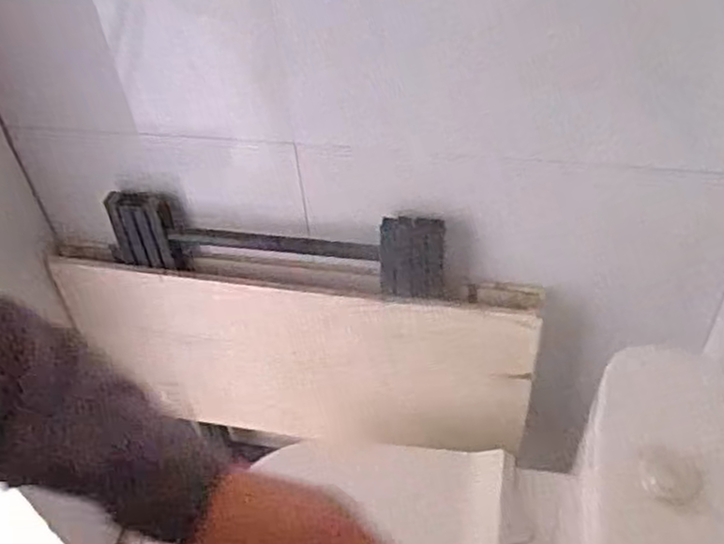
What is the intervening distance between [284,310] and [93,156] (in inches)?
14.34

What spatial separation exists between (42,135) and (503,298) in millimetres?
712

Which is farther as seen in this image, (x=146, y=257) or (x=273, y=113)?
(x=146, y=257)

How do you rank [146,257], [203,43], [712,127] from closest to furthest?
1. [712,127]
2. [203,43]
3. [146,257]

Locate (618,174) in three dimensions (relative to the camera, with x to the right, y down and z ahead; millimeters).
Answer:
(315, -119, 895)

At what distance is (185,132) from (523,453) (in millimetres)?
711

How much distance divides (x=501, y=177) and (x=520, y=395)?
0.365m

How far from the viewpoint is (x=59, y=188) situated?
1116mm

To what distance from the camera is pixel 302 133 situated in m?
0.983

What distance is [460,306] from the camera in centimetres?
106.4

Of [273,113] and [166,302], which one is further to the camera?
[166,302]

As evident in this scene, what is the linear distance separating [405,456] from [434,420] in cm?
7.6

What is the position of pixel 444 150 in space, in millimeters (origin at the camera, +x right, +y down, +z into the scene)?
(107, -157, 941)

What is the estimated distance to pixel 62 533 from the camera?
1312 millimetres

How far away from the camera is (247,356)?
1.203 meters

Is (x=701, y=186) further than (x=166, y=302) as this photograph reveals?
No

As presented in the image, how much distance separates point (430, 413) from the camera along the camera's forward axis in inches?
46.49

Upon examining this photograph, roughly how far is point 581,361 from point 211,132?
2.053 ft

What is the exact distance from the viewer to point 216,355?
1212mm

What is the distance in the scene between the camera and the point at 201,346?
1.205 m

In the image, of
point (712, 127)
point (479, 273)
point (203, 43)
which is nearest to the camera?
point (712, 127)

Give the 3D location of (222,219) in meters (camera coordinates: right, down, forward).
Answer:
(-0.206, -0.077, 1.079)

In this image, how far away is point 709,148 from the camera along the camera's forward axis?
852 mm
